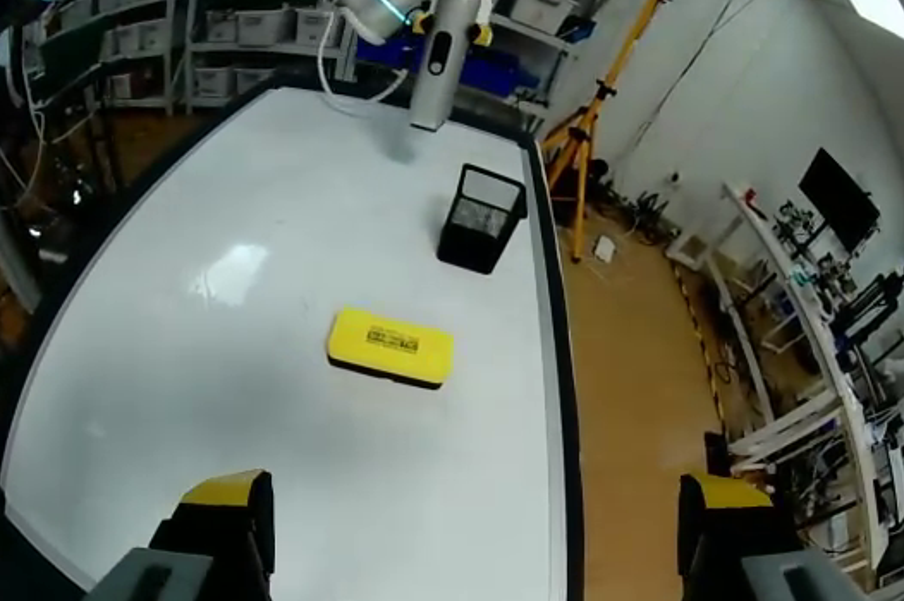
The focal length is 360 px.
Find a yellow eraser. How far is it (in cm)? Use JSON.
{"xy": [370, 344], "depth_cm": 30.4}
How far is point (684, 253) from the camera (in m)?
2.466
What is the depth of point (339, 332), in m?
0.300
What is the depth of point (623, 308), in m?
1.806
